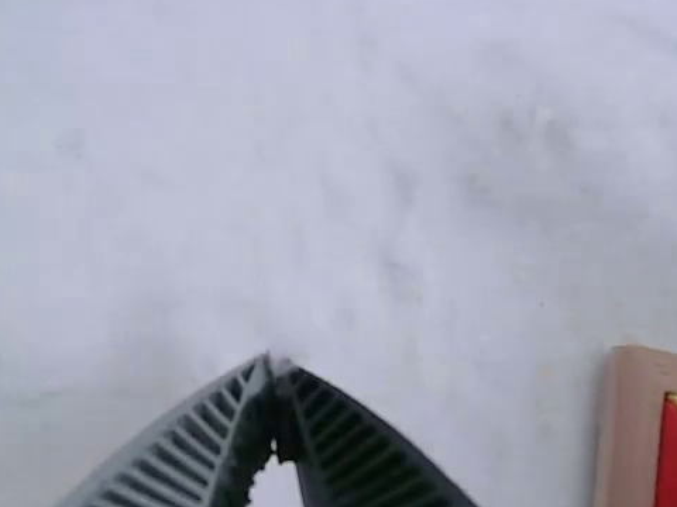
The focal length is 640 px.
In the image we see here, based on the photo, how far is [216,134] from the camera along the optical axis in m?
0.179

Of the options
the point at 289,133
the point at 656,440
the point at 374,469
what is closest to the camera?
the point at 374,469

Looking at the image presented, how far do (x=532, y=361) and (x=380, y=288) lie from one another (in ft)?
0.137

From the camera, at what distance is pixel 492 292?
0.165 m

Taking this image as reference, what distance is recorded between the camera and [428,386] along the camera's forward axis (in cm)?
15.9

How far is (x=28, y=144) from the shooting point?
17.9cm

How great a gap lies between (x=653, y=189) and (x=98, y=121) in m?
0.153

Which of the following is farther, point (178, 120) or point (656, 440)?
point (178, 120)

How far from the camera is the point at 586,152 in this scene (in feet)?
0.573

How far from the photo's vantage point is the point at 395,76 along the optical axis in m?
0.182

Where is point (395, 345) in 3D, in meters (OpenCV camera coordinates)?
(0.014, 0.023, 0.162)

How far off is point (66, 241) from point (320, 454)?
4.25 inches

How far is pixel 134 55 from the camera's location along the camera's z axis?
185 millimetres

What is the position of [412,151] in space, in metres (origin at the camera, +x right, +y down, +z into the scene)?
(0.020, -0.028, 0.176)

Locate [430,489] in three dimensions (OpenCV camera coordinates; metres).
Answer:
(0.013, 0.033, 0.090)

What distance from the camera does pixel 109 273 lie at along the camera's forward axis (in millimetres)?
169

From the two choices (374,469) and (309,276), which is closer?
(374,469)

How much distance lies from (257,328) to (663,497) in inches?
4.08

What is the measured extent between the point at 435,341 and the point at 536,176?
0.052 meters

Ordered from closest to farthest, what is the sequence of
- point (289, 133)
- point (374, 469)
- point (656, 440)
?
point (374, 469) → point (656, 440) → point (289, 133)

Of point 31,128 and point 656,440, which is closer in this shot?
point 656,440

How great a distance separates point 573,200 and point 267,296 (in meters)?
0.084

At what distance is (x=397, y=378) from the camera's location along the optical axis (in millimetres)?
160
